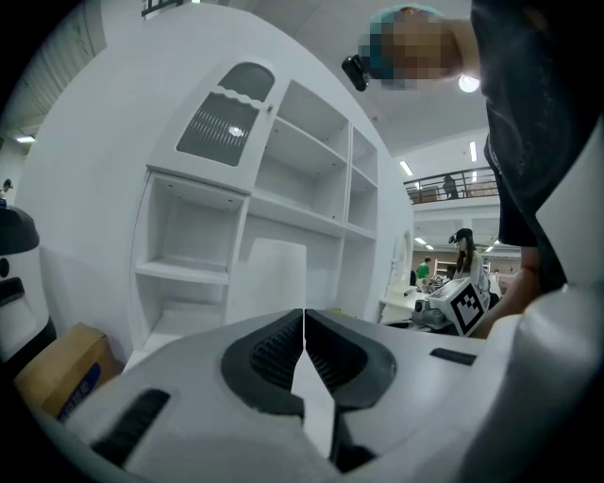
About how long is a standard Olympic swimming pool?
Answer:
An Olympic swimming pool is 50 metres long.
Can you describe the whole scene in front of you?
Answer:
My closed gripper is pointing toward a tall white shelving unit with mostly empty compartments and an arched door. A person in dark clothes stands close by on the right, with a black device at their forehead. Behind them is a large bright room with more people, work tables and an upper level with a railing.
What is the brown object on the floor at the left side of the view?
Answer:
A cardboard box.
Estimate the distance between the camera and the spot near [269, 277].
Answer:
24.1 centimetres.
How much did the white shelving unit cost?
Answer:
Can't tell from the photo.
